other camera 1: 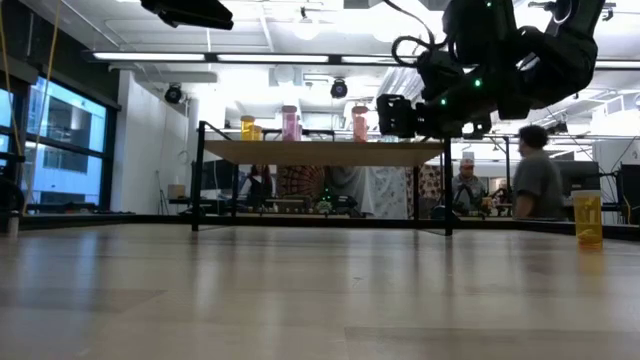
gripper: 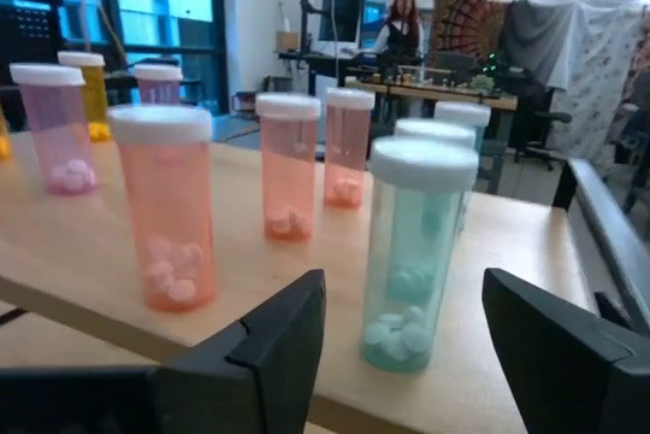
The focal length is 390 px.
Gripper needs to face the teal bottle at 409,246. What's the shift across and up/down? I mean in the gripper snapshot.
Left by 0.002 m / up by 0.015 m.
